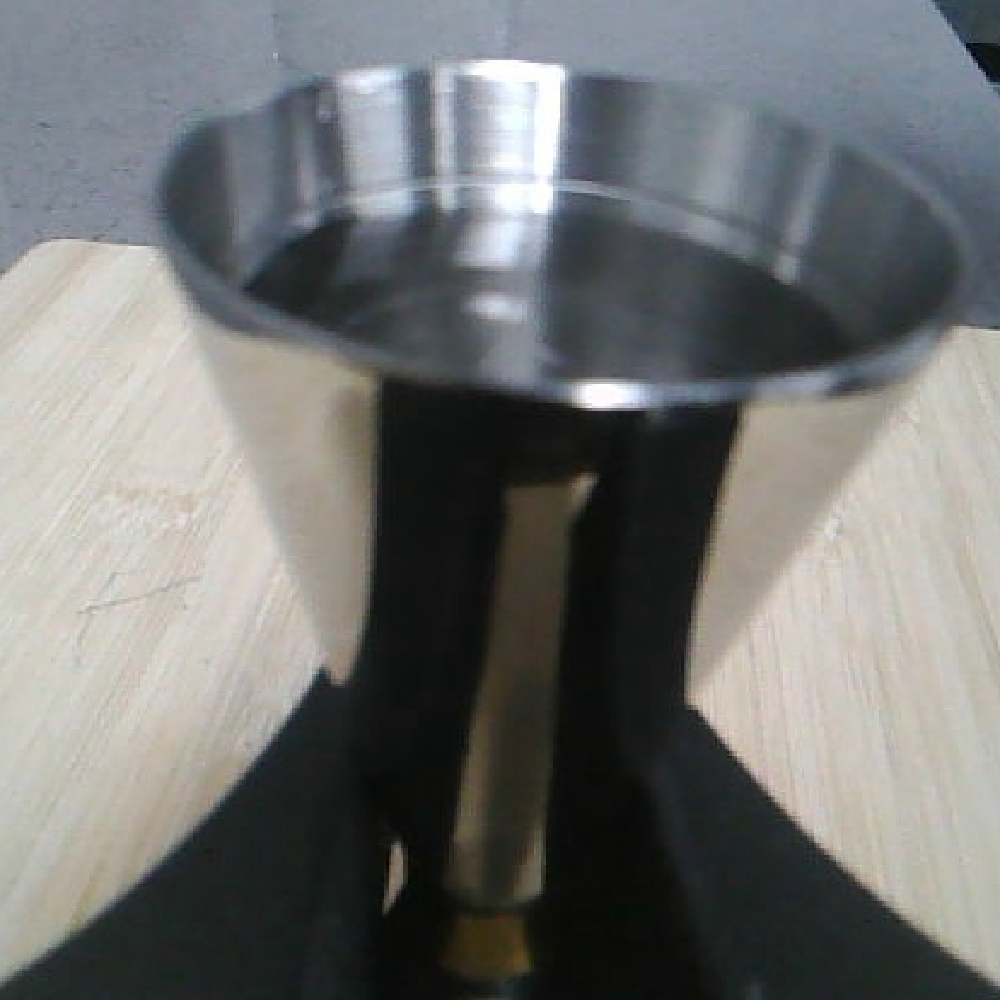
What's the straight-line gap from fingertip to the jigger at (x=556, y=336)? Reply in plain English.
The gap between the jaw tips and the jigger at (x=556, y=336) is about 4.4 centimeters.

